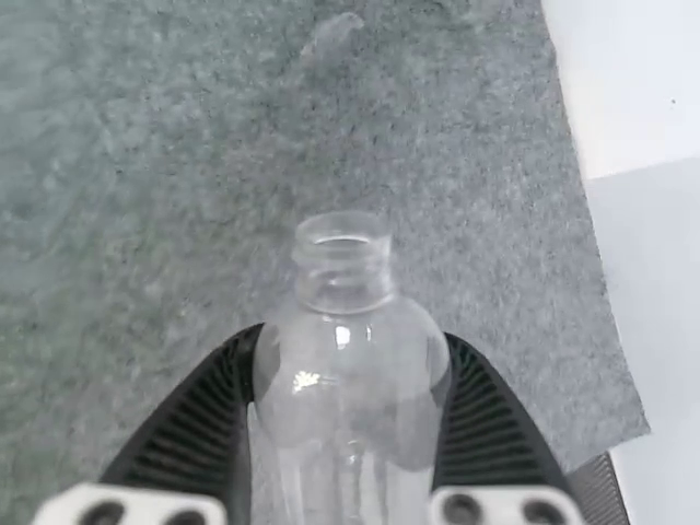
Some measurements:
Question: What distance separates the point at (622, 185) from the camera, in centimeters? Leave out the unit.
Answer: 38.1

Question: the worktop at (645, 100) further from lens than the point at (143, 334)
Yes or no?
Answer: Yes

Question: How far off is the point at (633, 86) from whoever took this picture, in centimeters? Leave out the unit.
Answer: 36.4

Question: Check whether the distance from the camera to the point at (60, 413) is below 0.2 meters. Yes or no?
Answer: No

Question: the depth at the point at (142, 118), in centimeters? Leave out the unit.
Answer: 25.9

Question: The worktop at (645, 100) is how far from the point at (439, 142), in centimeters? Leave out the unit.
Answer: 16.1

